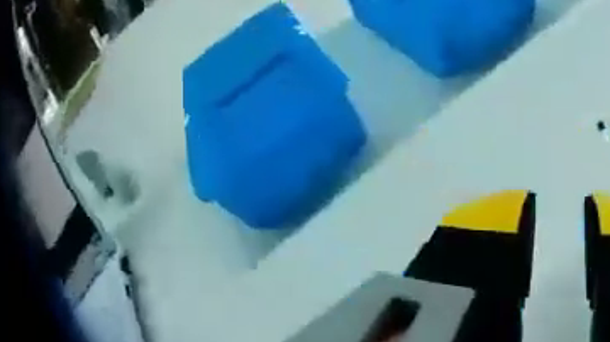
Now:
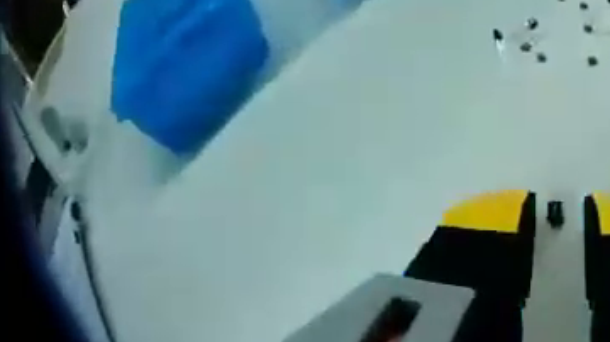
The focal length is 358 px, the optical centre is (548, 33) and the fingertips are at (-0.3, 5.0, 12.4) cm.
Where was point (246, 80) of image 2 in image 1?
[342, 166]
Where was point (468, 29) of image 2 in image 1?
[569, 121]
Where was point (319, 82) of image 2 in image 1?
[429, 171]
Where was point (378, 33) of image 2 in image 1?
[483, 124]
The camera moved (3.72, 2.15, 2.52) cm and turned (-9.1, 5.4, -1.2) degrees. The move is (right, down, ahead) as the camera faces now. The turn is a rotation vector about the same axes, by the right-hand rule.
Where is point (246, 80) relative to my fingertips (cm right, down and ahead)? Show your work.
Same point in image 1: (342, 166)
Lens distortion: too large to triangulate
Estimated depth ~ 16.1 cm
Right of the camera ~ -18.8 cm
Down from the camera ~ 2.9 cm
Offset = (right, down, depth) - fingertips = (-18.8, 2.9, 16.1) - (-0.3, 5.0, 12.4) = (-18.5, -2.1, 3.7) cm
Would the fingertips close on that exact spot? no
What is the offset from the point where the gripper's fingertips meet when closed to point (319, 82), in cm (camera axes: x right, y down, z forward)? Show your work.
Same point in image 1: (429, 171)
Lens distortion: too large to triangulate
Estimated depth ~ 16.5 cm
Right of the camera ~ -12.5 cm
Down from the camera ~ 2.7 cm
Offset = (right, down, depth) - fingertips = (-12.5, 2.7, 16.5) - (-0.3, 5.0, 12.4) = (-12.2, -2.3, 4.1) cm
Would the fingertips close on that exact spot? no
